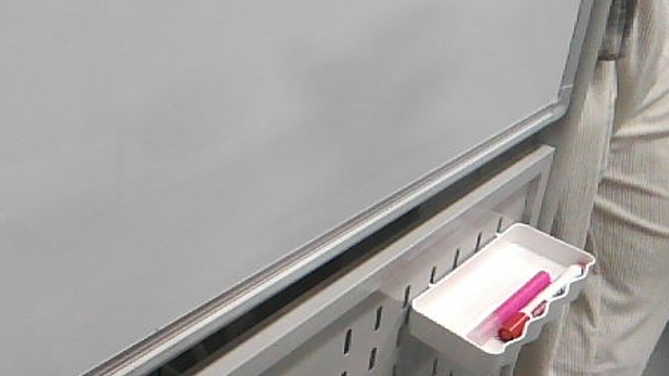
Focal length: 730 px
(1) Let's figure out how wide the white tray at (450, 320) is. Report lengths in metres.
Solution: Looks like 0.095 m.
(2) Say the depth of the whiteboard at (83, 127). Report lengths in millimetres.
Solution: Looks like 283 mm.
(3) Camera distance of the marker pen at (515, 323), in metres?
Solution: 0.624 m, roughly.
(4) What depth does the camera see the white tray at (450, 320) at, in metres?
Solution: It's 0.622 m away.
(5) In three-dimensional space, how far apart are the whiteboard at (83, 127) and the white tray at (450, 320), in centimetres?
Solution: It's about 41.3 cm.
